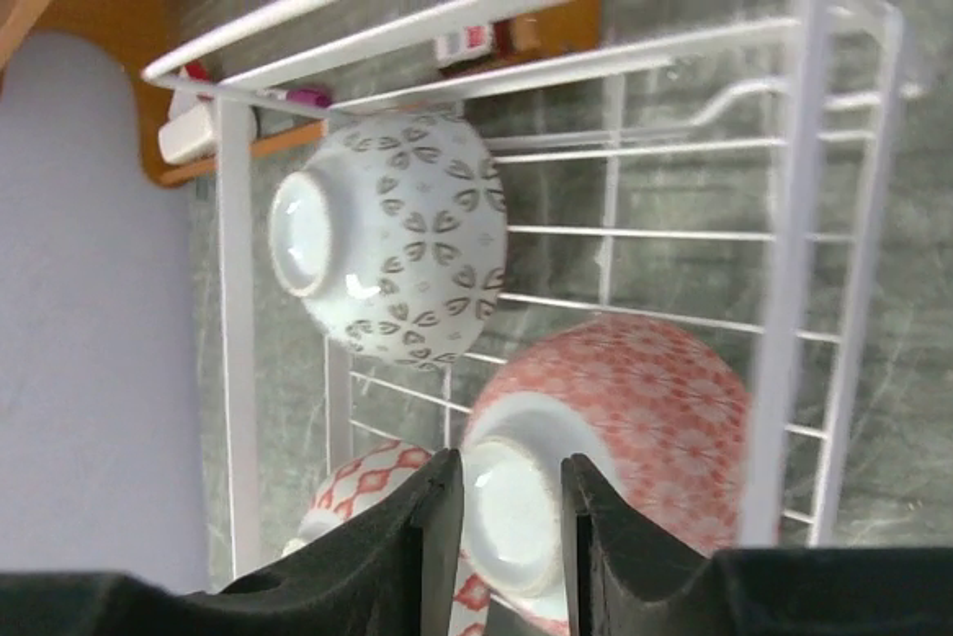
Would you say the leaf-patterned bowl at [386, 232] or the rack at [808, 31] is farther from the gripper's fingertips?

the leaf-patterned bowl

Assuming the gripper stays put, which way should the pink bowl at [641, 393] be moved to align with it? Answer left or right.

left

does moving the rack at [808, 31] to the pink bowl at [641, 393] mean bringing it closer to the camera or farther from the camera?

farther

